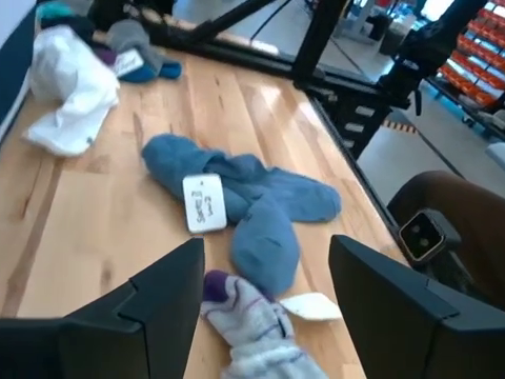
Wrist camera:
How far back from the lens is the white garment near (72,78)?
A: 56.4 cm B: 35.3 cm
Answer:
B
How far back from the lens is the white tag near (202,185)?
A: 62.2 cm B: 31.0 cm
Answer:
B
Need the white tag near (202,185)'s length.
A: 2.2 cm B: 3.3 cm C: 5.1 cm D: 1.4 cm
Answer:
C
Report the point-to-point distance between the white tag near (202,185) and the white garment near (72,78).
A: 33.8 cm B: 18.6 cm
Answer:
B
